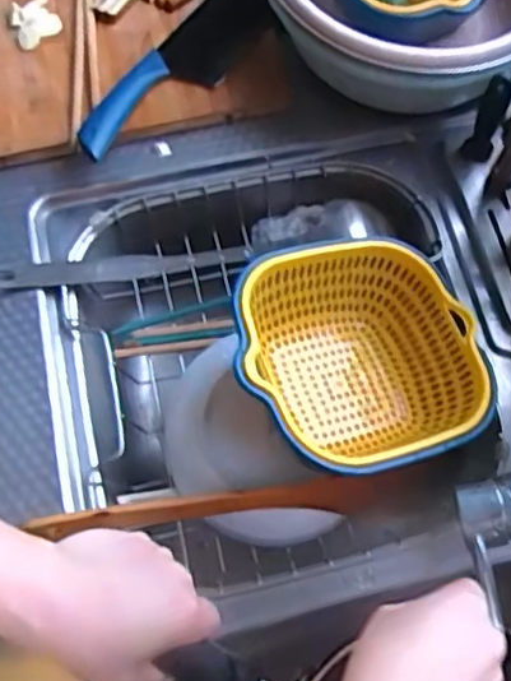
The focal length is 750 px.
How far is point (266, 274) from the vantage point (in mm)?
552

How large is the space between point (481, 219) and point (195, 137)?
0.861 feet

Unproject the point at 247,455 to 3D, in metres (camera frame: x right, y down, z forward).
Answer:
(-0.005, 0.089, 0.580)

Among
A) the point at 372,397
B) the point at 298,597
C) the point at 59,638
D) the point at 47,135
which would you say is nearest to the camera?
the point at 59,638

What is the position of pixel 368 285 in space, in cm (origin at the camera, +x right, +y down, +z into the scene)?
(9.4, -4.6, 60.9)

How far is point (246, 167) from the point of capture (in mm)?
659

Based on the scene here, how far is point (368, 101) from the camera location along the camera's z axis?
646 millimetres

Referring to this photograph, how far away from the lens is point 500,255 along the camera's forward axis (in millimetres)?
626

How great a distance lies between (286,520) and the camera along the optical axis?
1.864 ft

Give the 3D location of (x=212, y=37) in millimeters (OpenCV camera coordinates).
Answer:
(-38, -279, 697)

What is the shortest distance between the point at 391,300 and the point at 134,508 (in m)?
0.26

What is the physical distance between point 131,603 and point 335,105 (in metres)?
0.47

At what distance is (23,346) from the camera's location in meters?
0.60

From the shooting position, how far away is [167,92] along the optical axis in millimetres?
663

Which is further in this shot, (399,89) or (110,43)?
(110,43)

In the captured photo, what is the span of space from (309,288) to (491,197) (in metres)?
0.18

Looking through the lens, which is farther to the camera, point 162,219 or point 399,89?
point 162,219

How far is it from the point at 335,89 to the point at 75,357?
1.064 ft

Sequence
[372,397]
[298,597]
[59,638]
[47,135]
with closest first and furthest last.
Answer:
[59,638]
[298,597]
[372,397]
[47,135]

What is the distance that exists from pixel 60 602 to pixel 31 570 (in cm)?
2.4

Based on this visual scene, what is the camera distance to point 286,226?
70.4cm

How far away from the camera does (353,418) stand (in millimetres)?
584

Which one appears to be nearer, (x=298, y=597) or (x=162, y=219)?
(x=298, y=597)
